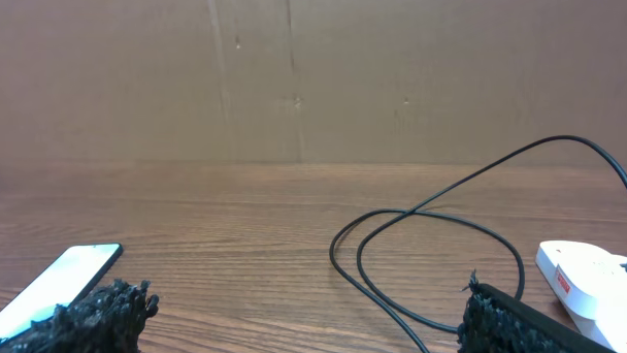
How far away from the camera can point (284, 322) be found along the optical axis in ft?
1.029

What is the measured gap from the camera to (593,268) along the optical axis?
10.99 inches

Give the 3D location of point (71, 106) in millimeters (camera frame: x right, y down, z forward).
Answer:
(-512, -147, 692)

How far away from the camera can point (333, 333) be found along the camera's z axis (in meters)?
0.299

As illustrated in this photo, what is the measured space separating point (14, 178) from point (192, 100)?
424 mm

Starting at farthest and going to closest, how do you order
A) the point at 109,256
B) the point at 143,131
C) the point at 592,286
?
the point at 143,131, the point at 109,256, the point at 592,286

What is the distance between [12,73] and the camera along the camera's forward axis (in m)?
0.681

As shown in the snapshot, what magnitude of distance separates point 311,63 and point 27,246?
500 millimetres

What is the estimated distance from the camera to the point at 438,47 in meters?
0.519

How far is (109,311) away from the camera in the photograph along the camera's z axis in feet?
0.254

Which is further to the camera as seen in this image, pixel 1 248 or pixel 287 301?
pixel 1 248

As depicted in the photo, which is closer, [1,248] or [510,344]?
[510,344]

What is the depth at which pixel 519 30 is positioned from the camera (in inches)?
19.31

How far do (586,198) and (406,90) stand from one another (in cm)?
29.7

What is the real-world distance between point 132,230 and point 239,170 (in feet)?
0.718

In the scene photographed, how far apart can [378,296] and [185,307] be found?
0.197 metres

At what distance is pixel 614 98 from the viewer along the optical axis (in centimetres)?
50.6

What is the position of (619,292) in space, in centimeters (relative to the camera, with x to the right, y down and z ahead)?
(23.1, 8.8, 25.5)

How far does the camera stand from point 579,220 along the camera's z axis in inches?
16.69

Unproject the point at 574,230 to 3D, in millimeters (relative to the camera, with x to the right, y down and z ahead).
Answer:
(316, 65, 406)

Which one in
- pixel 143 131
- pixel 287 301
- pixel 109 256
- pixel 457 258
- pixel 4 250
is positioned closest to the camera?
pixel 287 301

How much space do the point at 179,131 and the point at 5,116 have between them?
0.433 meters

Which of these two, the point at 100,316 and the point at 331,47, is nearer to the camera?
the point at 100,316
